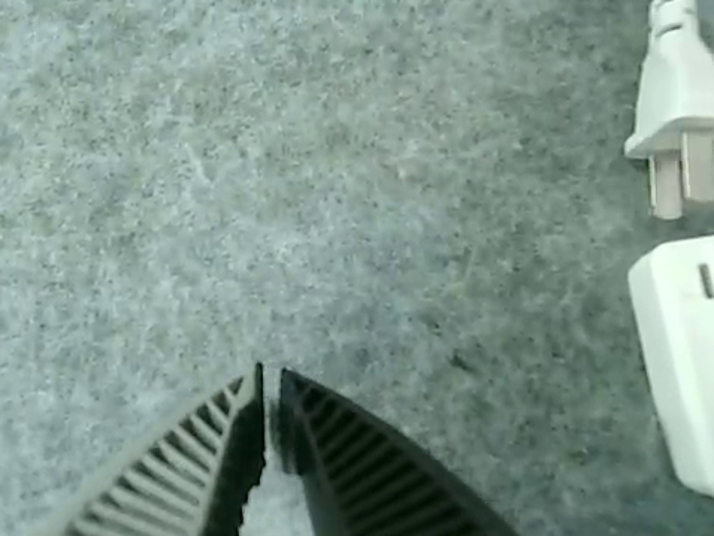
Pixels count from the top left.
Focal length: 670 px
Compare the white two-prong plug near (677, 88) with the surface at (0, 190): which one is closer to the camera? The white two-prong plug near (677, 88).
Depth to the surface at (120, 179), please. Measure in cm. 17.3 centimeters.
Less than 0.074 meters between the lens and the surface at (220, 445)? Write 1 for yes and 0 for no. 0
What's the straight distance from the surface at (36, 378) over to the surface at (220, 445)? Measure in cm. 8.6 centimeters.
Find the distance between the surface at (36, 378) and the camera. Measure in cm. 16.5 centimeters.
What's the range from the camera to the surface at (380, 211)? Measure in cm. 16.3 centimeters.
